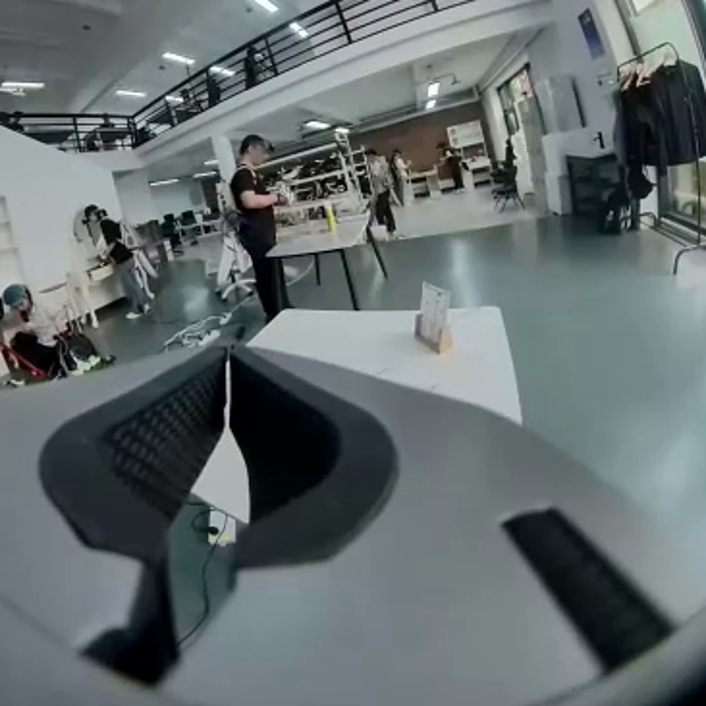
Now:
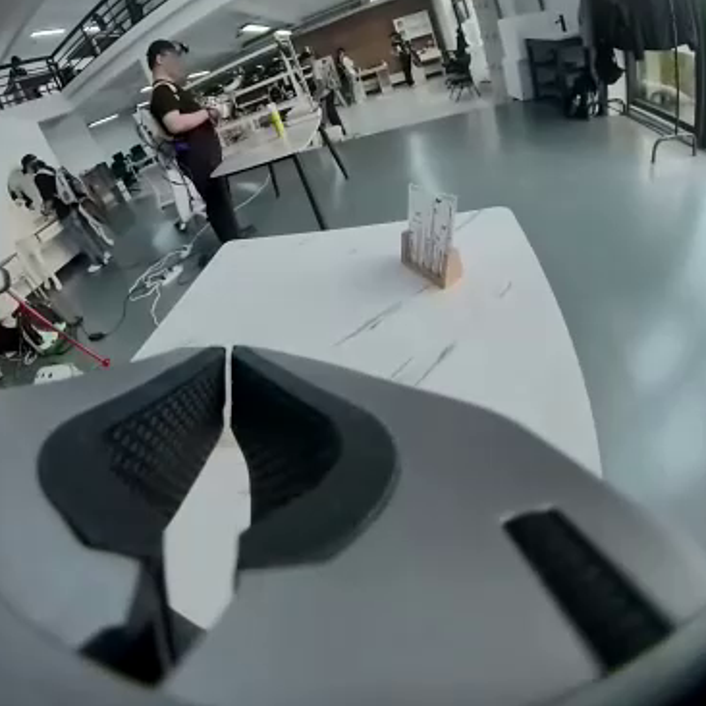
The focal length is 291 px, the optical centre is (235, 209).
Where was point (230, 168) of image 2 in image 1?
[283, 251]
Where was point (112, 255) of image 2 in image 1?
[151, 307]
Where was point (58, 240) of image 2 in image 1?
[107, 281]
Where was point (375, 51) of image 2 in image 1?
[427, 155]
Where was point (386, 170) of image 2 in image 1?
[425, 273]
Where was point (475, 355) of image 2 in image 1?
[451, 391]
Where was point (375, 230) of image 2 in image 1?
[399, 314]
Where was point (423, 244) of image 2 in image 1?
[429, 323]
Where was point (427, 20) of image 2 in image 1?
[479, 129]
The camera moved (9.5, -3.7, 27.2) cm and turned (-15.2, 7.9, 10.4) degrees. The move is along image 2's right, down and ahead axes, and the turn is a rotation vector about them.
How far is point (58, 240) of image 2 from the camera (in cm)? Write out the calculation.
In image 1: (107, 281)
Lens distortion: too large to triangulate
Depth ≈ 360.2 cm
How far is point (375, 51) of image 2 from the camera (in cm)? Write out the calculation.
In image 1: (427, 155)
Lens distortion: too large to triangulate
Depth ≈ 481.7 cm
